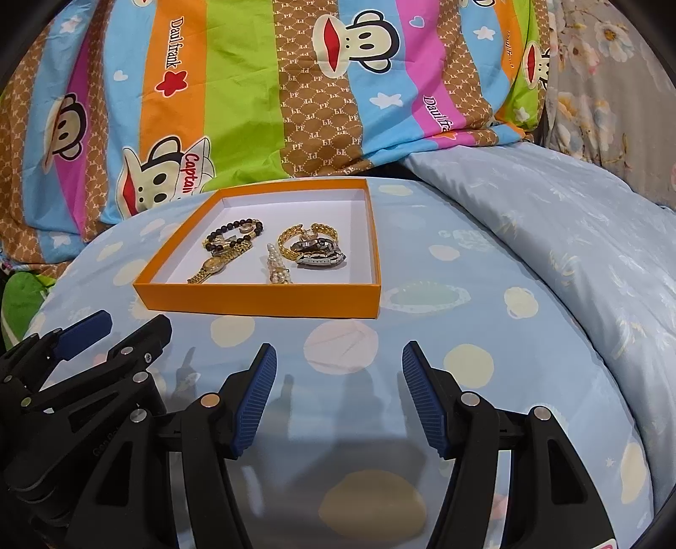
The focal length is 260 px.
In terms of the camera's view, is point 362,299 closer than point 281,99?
Yes

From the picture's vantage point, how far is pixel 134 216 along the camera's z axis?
0.360m

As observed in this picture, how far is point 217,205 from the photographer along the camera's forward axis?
0.321 metres

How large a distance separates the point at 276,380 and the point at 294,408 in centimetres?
2.1

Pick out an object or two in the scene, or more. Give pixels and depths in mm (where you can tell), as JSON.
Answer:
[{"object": "silver watch", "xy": [320, 257], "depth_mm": 223}, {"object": "pearl bracelet", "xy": [276, 268]}]

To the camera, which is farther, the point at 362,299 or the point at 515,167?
the point at 515,167

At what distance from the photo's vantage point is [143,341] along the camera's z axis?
0.332 ft

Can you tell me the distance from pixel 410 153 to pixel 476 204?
18.6 cm

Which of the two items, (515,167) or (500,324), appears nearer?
(500,324)

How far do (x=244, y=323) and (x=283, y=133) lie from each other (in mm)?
373

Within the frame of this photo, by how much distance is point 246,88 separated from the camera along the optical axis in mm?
362

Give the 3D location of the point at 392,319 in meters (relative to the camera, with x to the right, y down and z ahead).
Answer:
(0.037, 0.025, 0.180)

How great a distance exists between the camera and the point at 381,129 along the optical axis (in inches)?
16.24

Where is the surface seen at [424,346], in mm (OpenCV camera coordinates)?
(55, 40, 162)

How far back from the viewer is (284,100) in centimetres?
39.3

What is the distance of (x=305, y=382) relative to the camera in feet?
0.480

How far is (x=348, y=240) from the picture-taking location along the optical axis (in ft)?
0.851

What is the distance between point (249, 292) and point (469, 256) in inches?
7.93
